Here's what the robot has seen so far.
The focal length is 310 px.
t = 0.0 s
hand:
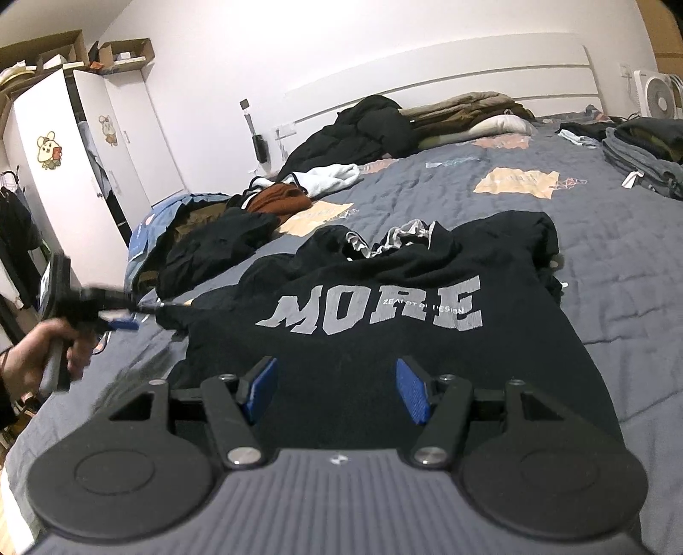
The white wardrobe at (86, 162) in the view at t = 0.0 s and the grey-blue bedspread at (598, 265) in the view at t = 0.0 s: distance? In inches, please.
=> ~84.9 in
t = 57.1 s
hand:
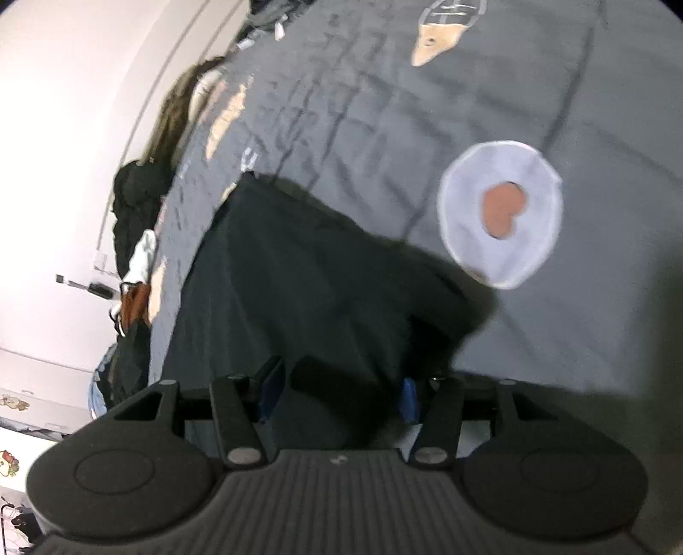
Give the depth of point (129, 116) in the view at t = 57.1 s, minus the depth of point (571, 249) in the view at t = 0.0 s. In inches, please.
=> 34.5 in
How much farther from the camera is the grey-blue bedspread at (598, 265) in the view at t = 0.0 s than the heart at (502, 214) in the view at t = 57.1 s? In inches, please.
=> 6.4 in
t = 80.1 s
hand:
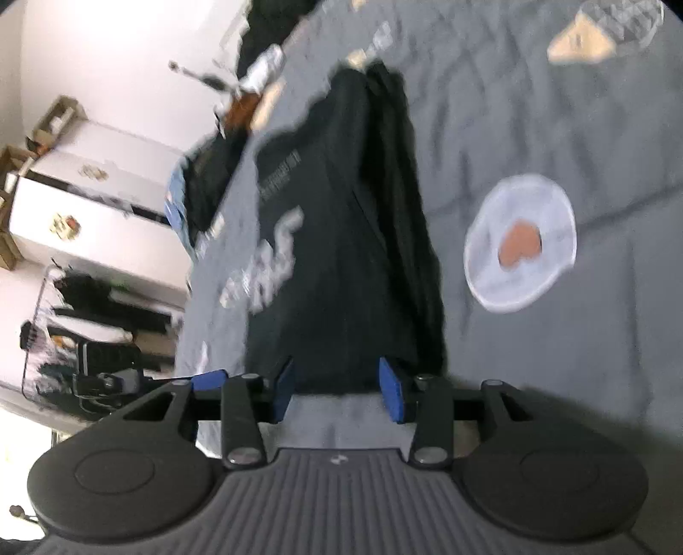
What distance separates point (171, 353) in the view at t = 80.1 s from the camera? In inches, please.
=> ~84.7 in
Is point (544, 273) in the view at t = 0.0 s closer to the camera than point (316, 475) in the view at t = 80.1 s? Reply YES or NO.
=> NO
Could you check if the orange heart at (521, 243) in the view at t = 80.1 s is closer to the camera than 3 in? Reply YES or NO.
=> NO
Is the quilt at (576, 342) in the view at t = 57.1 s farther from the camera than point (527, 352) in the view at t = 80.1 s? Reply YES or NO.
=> NO
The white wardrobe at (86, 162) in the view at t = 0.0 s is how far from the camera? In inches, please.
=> ~51.1 in
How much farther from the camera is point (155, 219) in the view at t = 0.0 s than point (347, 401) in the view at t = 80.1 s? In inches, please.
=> 31.7 in
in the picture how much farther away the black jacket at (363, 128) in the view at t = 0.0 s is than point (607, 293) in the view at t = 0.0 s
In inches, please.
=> ~39.4 in
